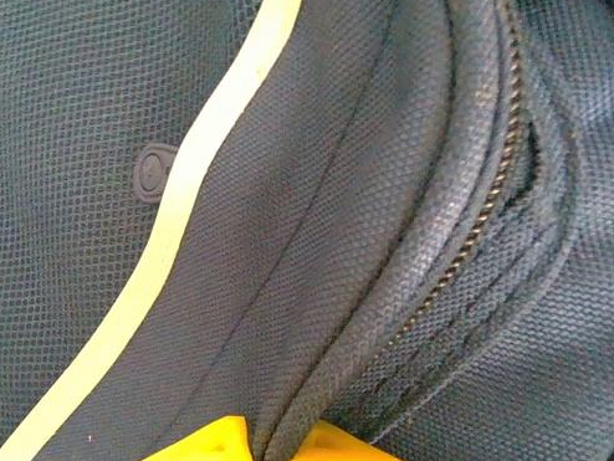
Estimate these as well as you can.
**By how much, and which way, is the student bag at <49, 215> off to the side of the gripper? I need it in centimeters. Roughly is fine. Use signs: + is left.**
+6

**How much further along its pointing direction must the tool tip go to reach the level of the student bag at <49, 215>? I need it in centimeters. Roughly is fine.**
5

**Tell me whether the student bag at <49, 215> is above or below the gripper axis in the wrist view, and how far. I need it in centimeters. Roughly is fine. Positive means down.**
-3

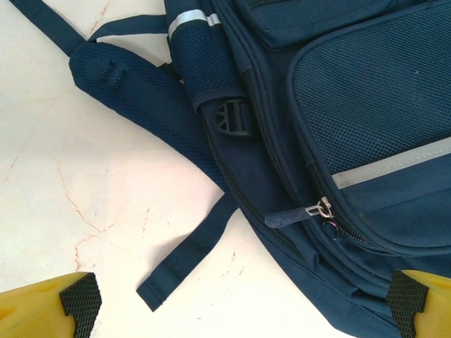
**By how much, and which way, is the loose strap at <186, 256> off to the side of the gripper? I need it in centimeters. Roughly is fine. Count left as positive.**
+5

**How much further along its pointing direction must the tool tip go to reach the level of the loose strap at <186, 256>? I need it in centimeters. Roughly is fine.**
13

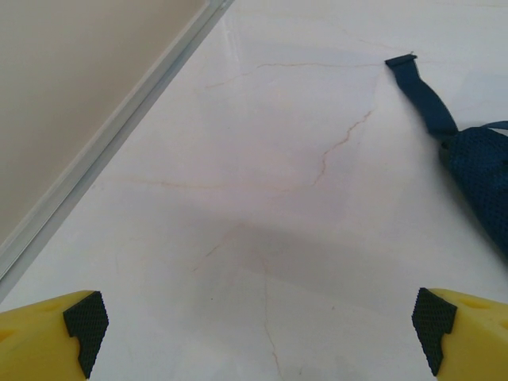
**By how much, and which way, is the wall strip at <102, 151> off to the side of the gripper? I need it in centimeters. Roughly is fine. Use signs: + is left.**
+15

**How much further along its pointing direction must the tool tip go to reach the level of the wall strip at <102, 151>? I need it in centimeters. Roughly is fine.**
21

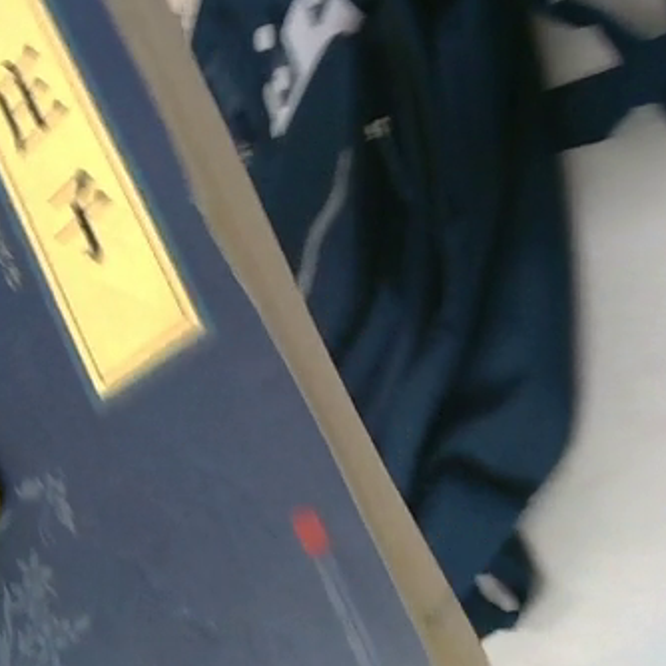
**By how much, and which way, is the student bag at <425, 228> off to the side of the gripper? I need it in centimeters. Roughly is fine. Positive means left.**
-4

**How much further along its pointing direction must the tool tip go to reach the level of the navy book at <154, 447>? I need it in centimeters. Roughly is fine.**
5

